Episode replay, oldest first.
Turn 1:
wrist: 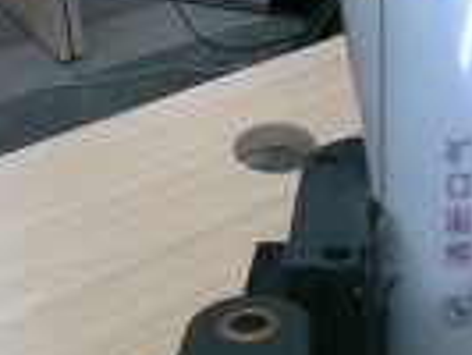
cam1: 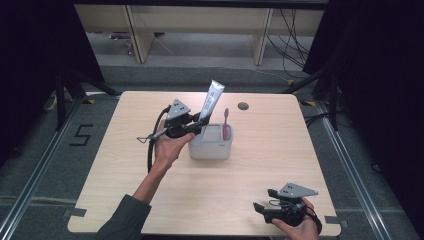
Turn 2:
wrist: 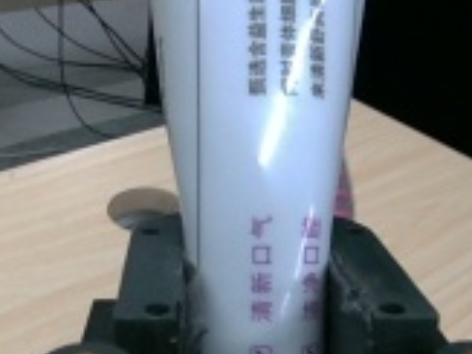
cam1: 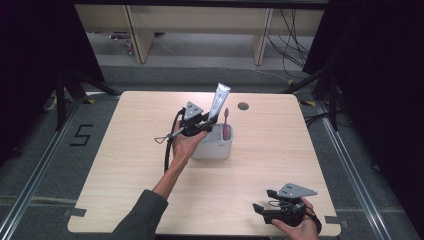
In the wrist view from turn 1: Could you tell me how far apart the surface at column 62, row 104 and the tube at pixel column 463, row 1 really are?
That's roughly 1624 mm.
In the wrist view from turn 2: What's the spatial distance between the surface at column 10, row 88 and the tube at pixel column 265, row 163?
They're about 1960 mm apart.
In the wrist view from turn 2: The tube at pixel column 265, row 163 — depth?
Around 78 mm.
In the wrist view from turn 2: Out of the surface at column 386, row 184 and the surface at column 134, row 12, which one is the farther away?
That would be the surface at column 134, row 12.
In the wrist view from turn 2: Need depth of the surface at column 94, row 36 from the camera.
Somewhere near 2036 mm.
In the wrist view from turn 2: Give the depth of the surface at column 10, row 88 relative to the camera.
Somewhere near 1893 mm.
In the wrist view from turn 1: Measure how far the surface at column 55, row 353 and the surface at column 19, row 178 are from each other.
Somewhere around 128 mm.
